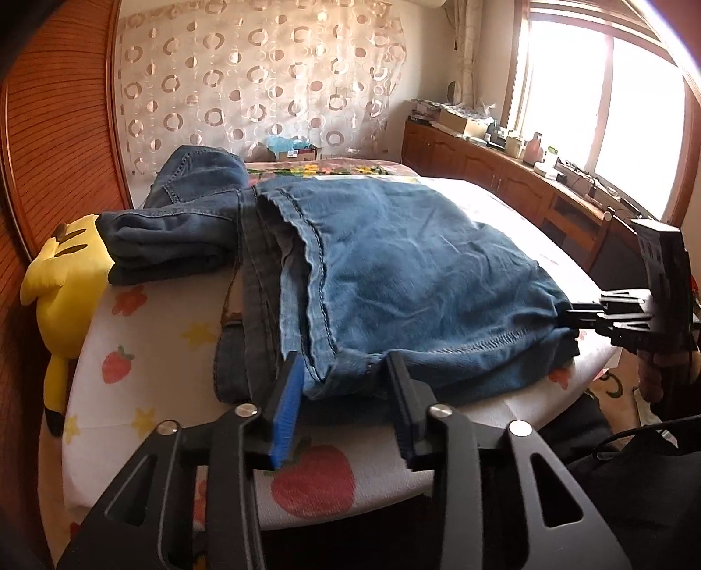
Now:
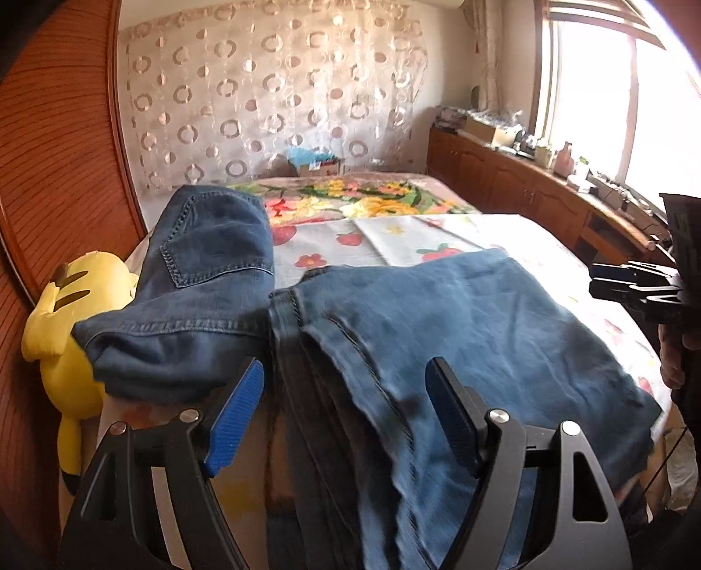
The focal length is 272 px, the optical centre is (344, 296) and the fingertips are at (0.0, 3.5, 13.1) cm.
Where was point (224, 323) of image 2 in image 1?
[210, 211]
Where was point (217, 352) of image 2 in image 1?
[203, 223]
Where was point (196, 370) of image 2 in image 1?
[188, 231]
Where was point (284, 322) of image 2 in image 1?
[246, 199]
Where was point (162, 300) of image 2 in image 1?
[165, 207]
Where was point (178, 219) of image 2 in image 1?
[177, 168]
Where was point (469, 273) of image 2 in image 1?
[387, 192]
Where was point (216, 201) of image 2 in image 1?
[207, 156]
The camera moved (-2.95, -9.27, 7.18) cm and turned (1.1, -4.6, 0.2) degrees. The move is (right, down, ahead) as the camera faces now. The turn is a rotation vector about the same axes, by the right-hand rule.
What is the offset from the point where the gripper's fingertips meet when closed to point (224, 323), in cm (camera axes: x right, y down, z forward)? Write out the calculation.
Match in image 1: (210, 211)
Lens distortion: too large to triangulate
Estimated depth ≈ 16.5 cm
Right of the camera ≈ -7.8 cm
Down from the camera ≈ 1.7 cm
Offset = (right, down, depth) - fingertips = (-7.8, 1.7, 16.5) - (0.0, 3.5, 13.1) = (-7.8, -1.8, 3.4) cm
Between the fingers? no
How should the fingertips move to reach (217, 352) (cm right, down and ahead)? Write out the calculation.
Match in image 1: (203, 223)
Lens distortion: too large to triangulate
Estimated depth ≈ 15.1 cm
Right of the camera ≈ -7.8 cm
Down from the camera ≈ 3.4 cm
Offset = (right, down, depth) - fingertips = (-7.8, 3.4, 15.1) - (0.0, 3.5, 13.1) = (-7.8, -0.1, 2.0) cm
Between the fingers? no
